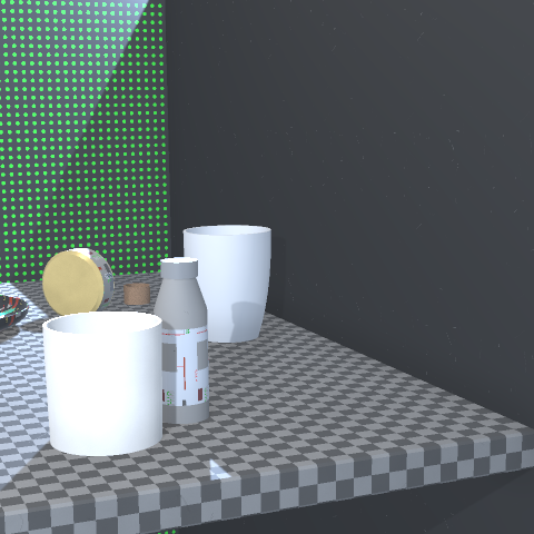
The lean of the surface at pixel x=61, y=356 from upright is 1°.
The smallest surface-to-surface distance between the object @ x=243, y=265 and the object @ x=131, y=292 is 18.9 cm.
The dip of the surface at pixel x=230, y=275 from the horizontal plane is 86°.
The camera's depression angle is 9°.
